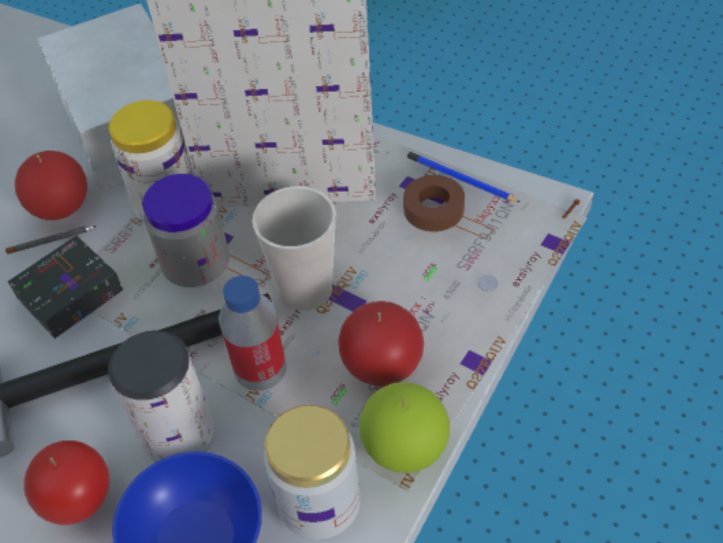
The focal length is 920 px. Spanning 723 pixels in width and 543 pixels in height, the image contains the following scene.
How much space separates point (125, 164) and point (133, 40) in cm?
20.9

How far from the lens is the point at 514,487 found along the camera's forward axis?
5.566 ft

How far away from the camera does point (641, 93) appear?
2.347 meters

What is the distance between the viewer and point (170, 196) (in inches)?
34.05

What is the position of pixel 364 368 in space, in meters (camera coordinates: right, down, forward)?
(0.002, 0.084, 0.796)

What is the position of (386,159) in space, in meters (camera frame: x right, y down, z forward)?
(0.027, -0.124, 1.022)

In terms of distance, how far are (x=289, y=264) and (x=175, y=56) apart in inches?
8.52

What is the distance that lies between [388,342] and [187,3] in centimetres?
34.0

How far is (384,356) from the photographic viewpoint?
2.586 ft

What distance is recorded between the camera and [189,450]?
0.781 m

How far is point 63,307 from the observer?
2.873 ft

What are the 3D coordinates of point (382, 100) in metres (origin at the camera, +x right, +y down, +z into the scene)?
(0.052, -0.441, 2.385)

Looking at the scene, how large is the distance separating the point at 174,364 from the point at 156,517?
0.465 ft

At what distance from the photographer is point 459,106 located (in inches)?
92.72

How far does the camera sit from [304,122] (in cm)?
89.6

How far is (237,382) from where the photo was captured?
2.783 ft
